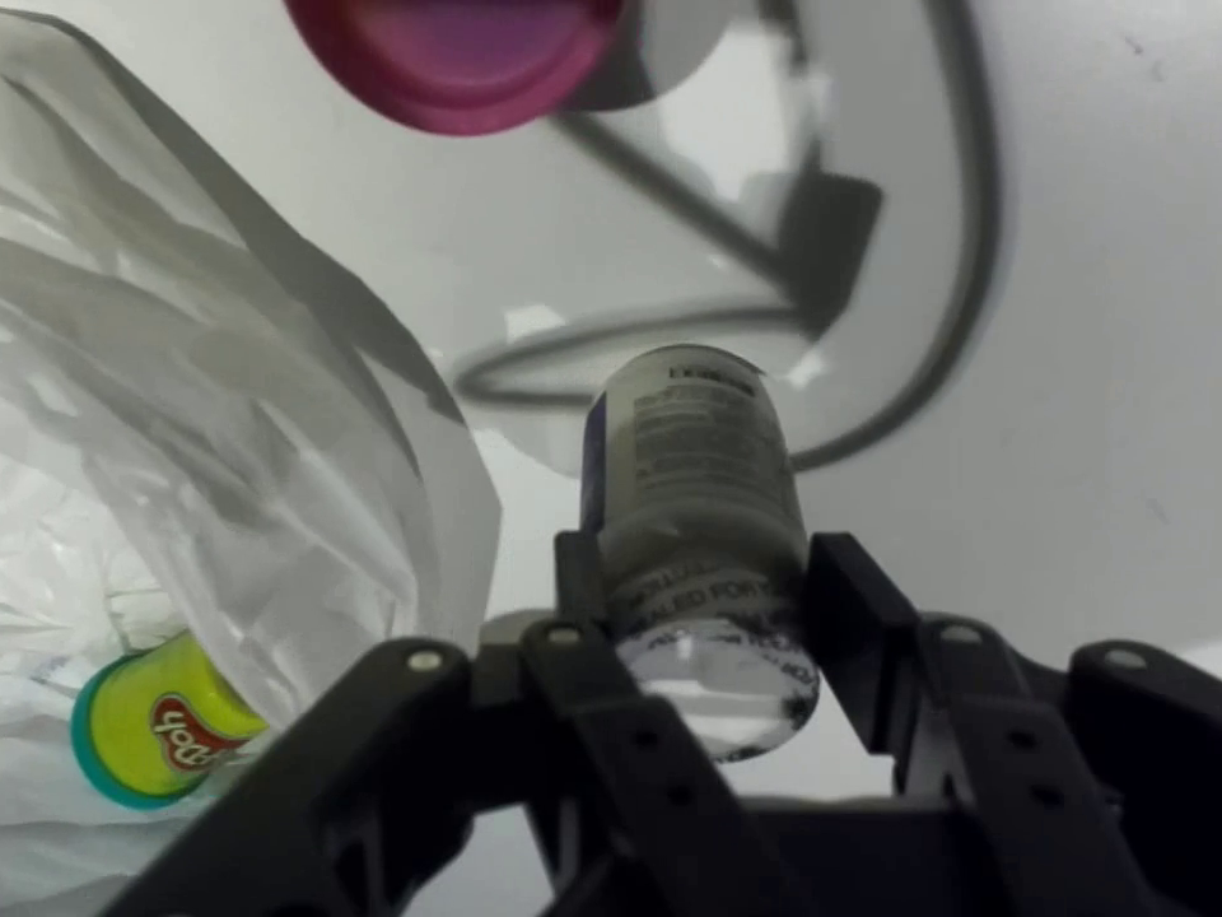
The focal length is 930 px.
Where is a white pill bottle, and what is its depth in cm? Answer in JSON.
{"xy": [699, 446], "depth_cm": 18.0}
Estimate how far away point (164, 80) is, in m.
0.202
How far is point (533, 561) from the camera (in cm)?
27.3
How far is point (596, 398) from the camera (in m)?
0.214
